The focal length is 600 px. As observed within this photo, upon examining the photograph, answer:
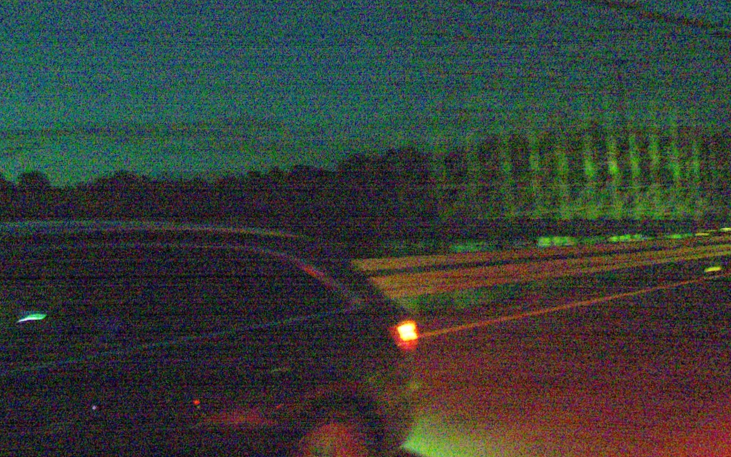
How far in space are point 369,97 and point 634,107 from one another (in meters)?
18.9

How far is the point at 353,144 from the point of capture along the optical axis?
132ft

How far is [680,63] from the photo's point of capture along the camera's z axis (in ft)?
174

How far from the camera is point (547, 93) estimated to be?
4264 cm

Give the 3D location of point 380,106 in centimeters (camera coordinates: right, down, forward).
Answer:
(87, -714, 3659)

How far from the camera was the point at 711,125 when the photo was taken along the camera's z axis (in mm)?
49589

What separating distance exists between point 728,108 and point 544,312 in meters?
52.9

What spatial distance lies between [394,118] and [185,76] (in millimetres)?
38664

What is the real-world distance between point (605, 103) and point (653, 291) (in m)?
39.0

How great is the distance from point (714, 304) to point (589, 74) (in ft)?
117

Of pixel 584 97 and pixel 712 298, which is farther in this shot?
pixel 584 97

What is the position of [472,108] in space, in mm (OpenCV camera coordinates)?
(5880, -6483, 34376)

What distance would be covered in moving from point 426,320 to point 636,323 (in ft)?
67.3

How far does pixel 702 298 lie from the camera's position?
1135 centimetres

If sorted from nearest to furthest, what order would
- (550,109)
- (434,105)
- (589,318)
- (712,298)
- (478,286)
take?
(589,318) < (478,286) < (712,298) < (434,105) < (550,109)

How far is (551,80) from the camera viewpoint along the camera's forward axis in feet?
127

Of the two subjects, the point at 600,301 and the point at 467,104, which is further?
the point at 467,104

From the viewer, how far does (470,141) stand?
34.4m

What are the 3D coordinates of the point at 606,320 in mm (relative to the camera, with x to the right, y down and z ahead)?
(3340, 1229, 8899)

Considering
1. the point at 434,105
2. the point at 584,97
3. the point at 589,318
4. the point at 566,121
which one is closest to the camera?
the point at 589,318

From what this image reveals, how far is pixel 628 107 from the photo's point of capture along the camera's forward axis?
49.0 m

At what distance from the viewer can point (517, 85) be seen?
41358 mm

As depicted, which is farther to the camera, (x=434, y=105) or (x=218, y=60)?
(x=434, y=105)
